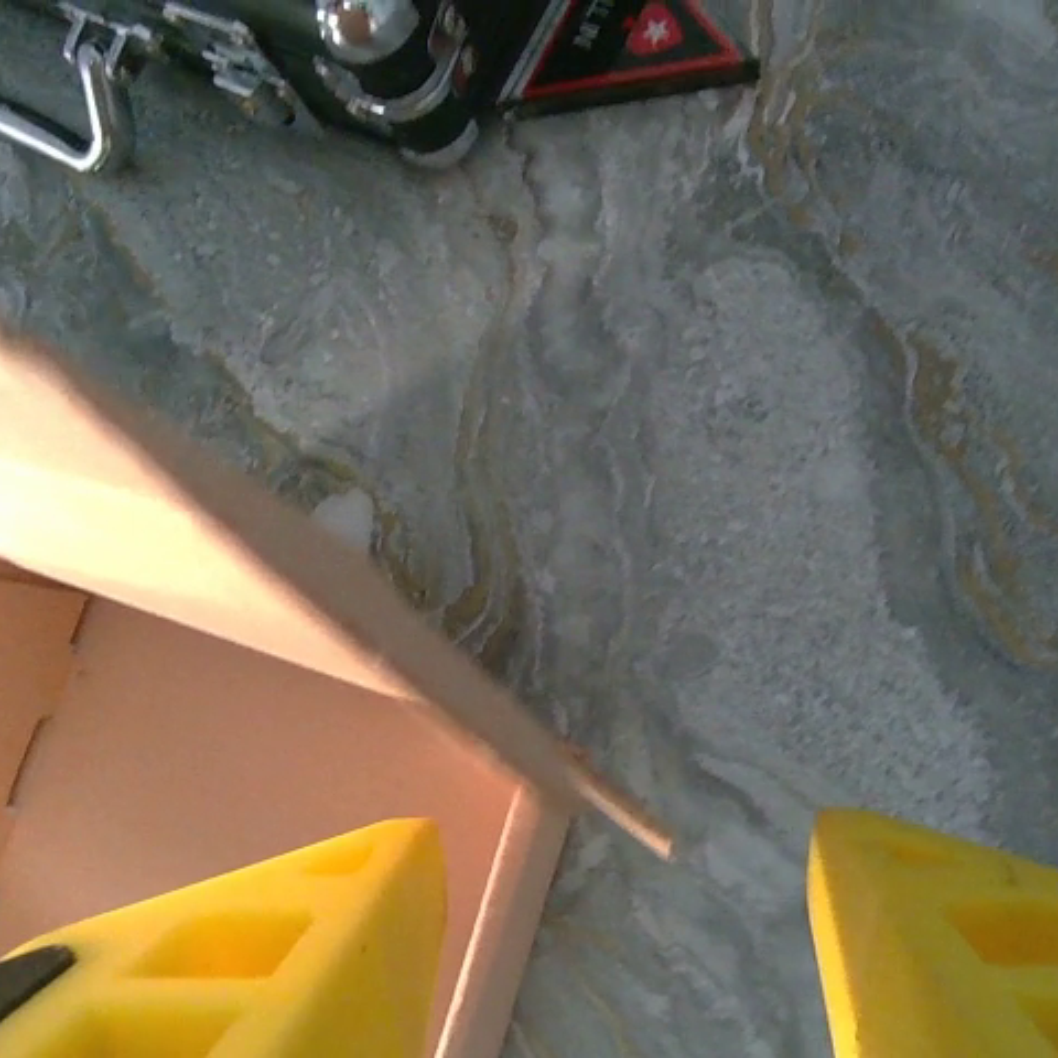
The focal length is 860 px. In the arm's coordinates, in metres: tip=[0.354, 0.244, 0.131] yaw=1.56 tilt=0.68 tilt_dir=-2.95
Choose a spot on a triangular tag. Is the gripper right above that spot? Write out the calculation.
Triangular tag: pixel (598, 54)
Where the gripper would land: (703, 786)
Error right in the picture ~ -0.019 m
Error up in the picture ~ 0.192 m
Picture right, in the arm's axes = (cos(yaw), sin(yaw)) = (cos(1.56), sin(1.56)) = (0.011, 1.000)
Picture up, in the arm's axes = (-sin(yaw), cos(yaw)) = (-1.000, 0.011)
Move = error right * picture right + error up * picture up = -0.019 * (0.011, 1.000) + 0.192 * (-1.000, 0.011) = (-0.192, -0.017) m
New position = tip + move = (0.354, 0.244) + (-0.192, -0.017) = (0.162, 0.227) m
Length of the move = sqrt((-0.192)**2 + (-0.017)**2) = 0.193 m
Lined up (within 0.02 m)? 0.193 >= 0.02, so no
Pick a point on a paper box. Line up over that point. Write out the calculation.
Paper box: pixel (170, 688)
Where the gripper would land: (703, 786)
Error right in the picture ~ -0.140 m
Error up in the picture ~ 0.026 m
Picture right, in the arm's axes = (cos(yaw), sin(yaw)) = (cos(1.56), sin(1.56)) = (0.011, 1.000)
Picture up, in the arm's axes = (-sin(yaw), cos(yaw)) = (-1.000, 0.011)
Move = error right * picture right + error up * picture up = -0.140 * (0.011, 1.000) + 0.026 * (-1.000, 0.011) = (-0.028, -0.140) m
New position = tip + move = (0.354, 0.244) + (-0.028, -0.140) = (0.326, 0.104) m
Length of the move = sqrt((-0.028)**2 + (-0.140)**2) = 0.143 m
Lined up already (within 0.02 m)? 0.143 >= 0.02, so no
